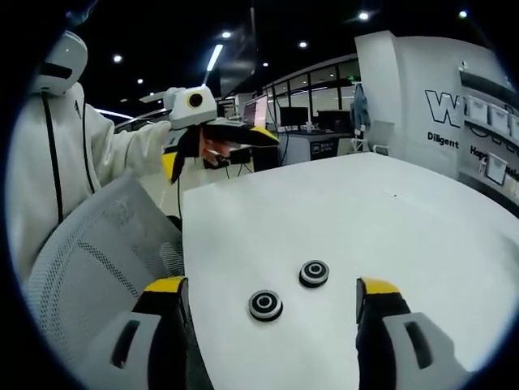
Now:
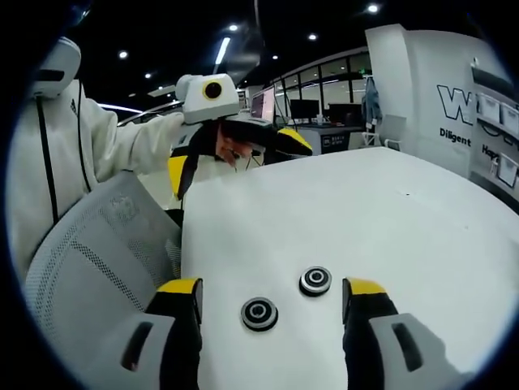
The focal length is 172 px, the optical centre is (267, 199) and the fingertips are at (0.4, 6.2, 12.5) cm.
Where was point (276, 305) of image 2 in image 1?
[280, 296]
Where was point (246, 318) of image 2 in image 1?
[253, 309]
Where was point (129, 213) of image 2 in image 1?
[132, 214]
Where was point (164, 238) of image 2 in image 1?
[163, 240]
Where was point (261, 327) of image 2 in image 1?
[267, 317]
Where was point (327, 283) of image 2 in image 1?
[325, 275]
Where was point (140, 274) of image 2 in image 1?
[143, 272]
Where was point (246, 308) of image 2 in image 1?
[253, 300]
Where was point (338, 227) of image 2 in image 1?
[331, 226]
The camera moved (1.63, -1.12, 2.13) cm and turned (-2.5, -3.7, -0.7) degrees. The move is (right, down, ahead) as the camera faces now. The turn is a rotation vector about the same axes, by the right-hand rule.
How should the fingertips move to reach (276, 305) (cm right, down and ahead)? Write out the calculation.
Match in image 1: (280, 296)
Lens distortion: too large to triangulate
Depth ≈ 19.2 cm
Right of the camera ≈ 1.1 cm
Down from the camera ≈ 13.6 cm
From the fingertips = (right, down, depth) - fingertips = (1.1, 13.6, 19.2) - (0.4, 6.2, 12.5) = (0.7, 7.4, 6.7) cm
If I closed now, would that point be between the fingertips? no
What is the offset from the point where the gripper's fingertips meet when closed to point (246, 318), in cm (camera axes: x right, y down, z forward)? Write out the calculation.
Match in image 1: (253, 309)
Lens distortion: too large to triangulate
Depth ≈ 16.2 cm
Right of the camera ≈ -2.4 cm
Down from the camera ≈ 13.6 cm
From the fingertips = (right, down, depth) - fingertips = (-2.4, 13.6, 16.2) - (0.4, 6.2, 12.5) = (-2.8, 7.4, 3.7) cm
If I closed now, would that point be between the fingertips? no
